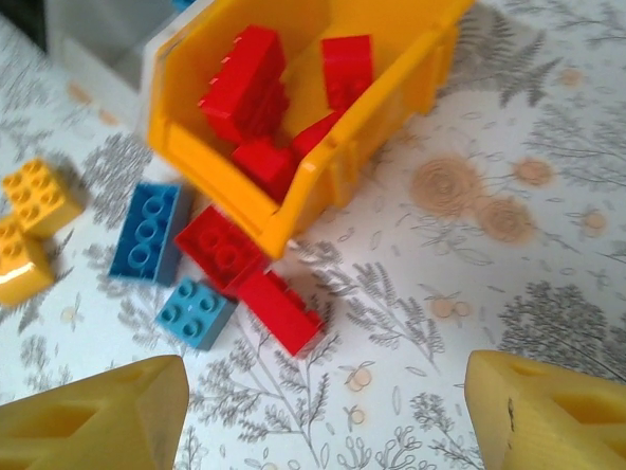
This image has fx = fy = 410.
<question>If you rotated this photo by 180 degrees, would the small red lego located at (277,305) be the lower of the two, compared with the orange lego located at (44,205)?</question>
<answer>no</answer>
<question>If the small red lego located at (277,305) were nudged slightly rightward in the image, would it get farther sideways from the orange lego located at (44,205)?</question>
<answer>yes</answer>
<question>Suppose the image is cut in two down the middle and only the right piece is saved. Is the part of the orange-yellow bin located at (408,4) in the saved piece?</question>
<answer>yes</answer>
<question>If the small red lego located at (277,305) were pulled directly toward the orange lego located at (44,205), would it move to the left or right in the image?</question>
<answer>left</answer>
